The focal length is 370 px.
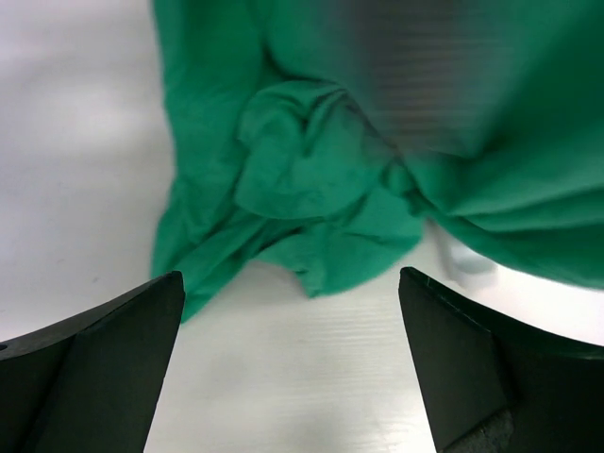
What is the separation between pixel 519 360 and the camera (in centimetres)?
6.7

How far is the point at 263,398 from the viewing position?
281 mm

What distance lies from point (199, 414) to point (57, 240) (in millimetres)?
185

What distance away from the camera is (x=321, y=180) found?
27.5cm

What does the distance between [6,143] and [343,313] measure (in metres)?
0.333

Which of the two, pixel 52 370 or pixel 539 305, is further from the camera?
pixel 539 305

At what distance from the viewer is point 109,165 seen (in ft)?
1.072

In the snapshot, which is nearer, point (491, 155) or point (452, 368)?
point (452, 368)

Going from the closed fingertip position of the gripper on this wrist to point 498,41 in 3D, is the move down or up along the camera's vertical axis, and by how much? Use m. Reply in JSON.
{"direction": "up", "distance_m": 0.107}

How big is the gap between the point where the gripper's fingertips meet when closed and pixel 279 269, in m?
0.157

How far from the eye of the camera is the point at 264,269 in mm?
305

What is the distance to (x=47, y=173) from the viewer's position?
1.063 feet

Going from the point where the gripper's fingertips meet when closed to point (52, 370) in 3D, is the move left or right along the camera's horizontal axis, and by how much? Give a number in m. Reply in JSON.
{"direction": "left", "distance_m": 0.044}

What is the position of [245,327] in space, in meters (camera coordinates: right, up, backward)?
(-0.046, -0.077, -0.294)

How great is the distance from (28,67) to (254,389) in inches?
14.22

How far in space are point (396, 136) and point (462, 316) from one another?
0.652 ft

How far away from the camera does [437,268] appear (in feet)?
1.004

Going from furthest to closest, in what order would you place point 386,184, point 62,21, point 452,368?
point 62,21 > point 386,184 > point 452,368

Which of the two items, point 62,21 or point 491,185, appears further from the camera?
point 62,21

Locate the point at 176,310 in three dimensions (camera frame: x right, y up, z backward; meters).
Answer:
(-0.049, -0.031, -0.141)

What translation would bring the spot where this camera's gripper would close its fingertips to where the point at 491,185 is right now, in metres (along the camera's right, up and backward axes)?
(0.115, 0.045, -0.068)

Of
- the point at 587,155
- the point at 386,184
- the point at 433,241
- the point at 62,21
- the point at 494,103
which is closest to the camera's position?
the point at 587,155

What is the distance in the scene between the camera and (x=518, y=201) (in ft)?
0.664

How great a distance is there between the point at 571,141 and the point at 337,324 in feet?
0.646

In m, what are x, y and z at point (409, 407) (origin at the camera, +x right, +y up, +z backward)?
(0.080, -0.135, -0.281)

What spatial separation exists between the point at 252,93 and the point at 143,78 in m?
0.109

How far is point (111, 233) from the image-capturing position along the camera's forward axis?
31.1 centimetres
